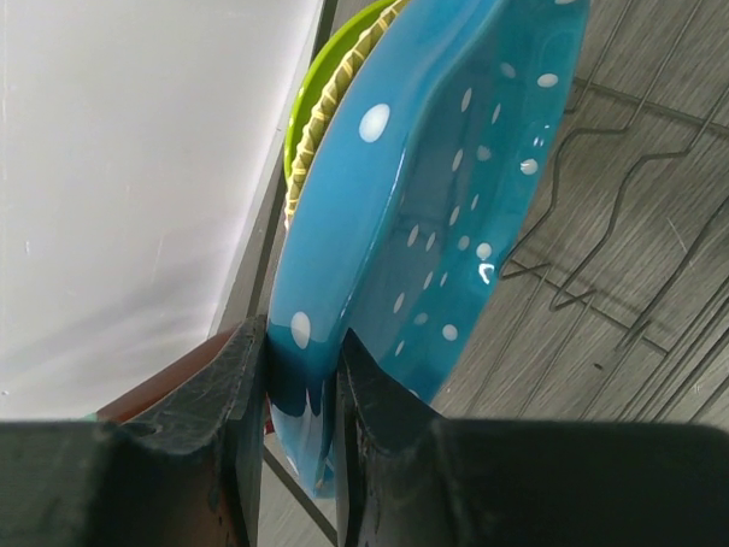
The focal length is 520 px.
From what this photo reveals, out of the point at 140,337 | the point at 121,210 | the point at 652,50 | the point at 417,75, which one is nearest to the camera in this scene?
the point at 417,75

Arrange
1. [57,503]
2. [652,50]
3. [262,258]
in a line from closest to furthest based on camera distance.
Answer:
[57,503] → [652,50] → [262,258]

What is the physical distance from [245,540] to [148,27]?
15.12 inches

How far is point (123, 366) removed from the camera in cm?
61.4

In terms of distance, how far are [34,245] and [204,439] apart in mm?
449

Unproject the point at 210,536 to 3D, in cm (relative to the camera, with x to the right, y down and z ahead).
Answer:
(-2.1, 3.6, 6.9)

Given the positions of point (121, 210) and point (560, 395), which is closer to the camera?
point (560, 395)

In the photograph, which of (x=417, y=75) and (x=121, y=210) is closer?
(x=417, y=75)

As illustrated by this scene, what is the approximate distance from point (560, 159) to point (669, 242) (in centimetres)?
7.6

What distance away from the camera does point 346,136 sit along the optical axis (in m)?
0.109

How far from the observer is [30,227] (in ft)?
1.350

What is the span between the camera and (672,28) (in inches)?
11.18

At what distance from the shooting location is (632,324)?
1.056 ft

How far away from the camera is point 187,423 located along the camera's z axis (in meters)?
0.076

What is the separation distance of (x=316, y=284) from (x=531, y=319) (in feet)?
0.916

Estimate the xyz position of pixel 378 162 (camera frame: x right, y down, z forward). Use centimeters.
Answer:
(0.3, -2.2, 10.6)

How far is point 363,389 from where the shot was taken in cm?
9.6

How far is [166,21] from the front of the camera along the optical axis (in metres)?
0.378

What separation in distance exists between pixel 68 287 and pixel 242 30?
0.956 ft

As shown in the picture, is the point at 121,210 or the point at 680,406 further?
the point at 121,210

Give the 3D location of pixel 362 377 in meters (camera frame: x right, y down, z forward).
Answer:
(-0.001, 0.020, 0.102)

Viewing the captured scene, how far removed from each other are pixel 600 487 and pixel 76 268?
0.525m

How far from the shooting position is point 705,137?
28.4 centimetres
